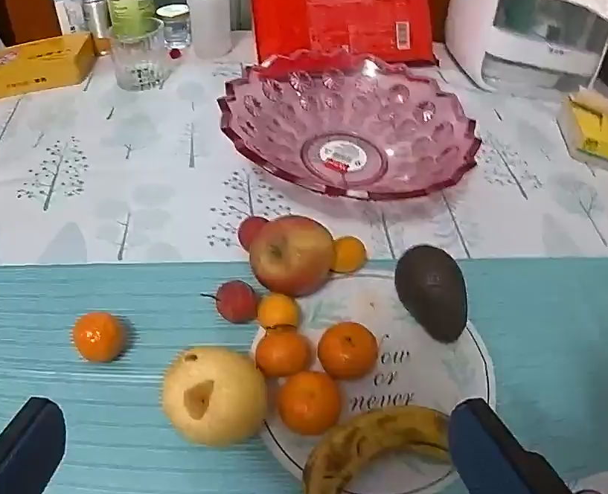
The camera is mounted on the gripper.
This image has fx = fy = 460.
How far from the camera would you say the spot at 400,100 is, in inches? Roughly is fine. 21 inches
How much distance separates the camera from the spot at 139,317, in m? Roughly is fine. 0.36 meters
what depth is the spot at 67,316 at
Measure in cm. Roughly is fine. 36 centimeters
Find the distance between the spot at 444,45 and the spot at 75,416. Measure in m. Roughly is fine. 0.81 meters
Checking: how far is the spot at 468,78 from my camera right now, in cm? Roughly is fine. 69 centimeters
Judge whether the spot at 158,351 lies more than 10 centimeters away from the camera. yes
